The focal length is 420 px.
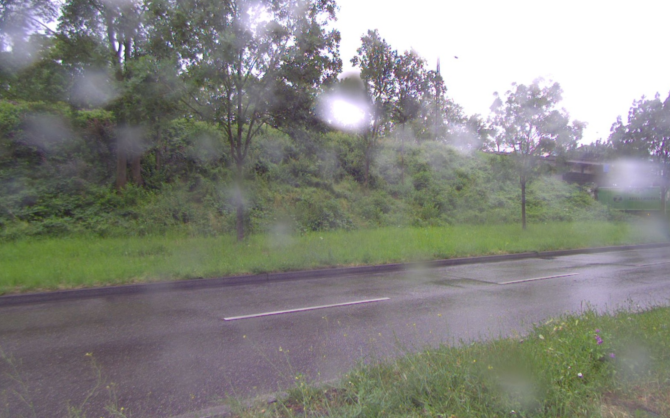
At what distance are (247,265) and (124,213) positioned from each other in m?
8.03

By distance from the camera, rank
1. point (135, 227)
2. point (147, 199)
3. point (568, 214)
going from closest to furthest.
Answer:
point (135, 227) < point (147, 199) < point (568, 214)

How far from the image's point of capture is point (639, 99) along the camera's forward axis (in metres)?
29.2

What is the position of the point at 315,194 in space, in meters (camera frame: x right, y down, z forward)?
(-0.95, -0.69, 20.63)

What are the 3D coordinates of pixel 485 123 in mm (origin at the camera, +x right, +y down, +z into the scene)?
(7699, -4232, 21570)

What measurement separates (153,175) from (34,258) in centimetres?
920

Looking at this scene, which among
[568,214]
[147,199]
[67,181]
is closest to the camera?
[67,181]

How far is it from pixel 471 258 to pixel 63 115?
18.2 metres

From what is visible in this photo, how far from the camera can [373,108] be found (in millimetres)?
23561

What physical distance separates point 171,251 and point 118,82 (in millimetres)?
4679

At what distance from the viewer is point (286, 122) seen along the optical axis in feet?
45.1

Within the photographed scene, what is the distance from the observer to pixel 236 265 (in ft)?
32.4

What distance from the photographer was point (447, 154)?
32.9 m

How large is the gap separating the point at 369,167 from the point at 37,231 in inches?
675

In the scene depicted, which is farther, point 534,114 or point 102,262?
point 534,114

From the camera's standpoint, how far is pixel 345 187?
22.3 metres

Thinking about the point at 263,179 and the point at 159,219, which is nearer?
the point at 159,219

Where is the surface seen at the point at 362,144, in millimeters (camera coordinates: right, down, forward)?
(1527, -3490, 23635)

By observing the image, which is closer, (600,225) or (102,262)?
(102,262)

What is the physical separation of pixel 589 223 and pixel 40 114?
94.9 ft

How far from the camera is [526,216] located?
2555 centimetres

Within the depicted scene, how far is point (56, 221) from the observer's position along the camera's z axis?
1342 cm

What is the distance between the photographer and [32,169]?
53.7 ft
